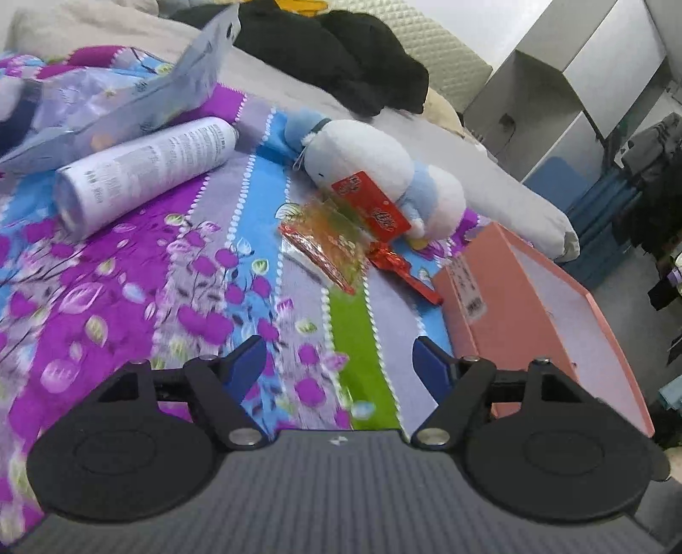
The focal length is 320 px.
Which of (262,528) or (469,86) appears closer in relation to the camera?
(262,528)

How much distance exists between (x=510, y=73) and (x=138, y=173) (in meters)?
2.30

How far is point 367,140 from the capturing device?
0.34m

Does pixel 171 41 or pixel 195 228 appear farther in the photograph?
pixel 171 41

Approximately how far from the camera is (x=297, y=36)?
511 millimetres

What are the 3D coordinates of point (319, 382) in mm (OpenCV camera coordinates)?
(-16, 86, 230)

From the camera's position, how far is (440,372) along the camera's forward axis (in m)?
0.11

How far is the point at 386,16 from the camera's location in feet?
4.39

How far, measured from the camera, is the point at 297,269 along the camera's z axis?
0.30 metres

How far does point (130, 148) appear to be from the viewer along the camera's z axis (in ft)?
0.67

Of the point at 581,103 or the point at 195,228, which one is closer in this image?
the point at 195,228

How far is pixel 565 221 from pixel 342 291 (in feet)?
3.66

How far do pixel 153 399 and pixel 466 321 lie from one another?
0.33 meters

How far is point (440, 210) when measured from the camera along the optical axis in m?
0.39

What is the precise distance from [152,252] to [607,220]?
2754mm

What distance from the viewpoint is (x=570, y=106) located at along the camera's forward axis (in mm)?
1474

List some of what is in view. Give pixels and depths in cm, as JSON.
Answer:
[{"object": "plush toy", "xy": [362, 157], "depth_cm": 33.6}, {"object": "orange snack packet", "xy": [336, 243], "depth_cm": 34.3}, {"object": "striped bedspread", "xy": [127, 272], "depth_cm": 19.0}]

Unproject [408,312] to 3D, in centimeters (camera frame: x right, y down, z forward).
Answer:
(7.2, 4.8, 33.6)
